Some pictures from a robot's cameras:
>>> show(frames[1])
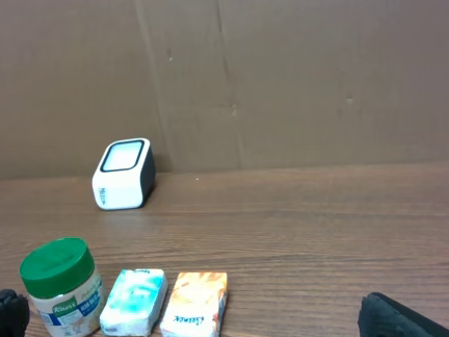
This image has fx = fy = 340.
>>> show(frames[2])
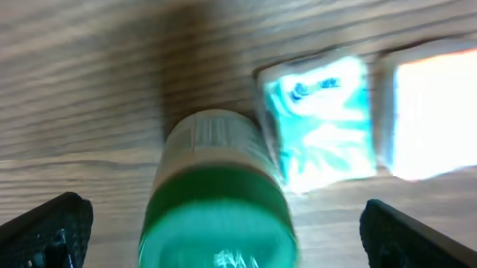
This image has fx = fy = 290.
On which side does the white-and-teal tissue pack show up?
Right

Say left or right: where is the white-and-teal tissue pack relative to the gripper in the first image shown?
Left

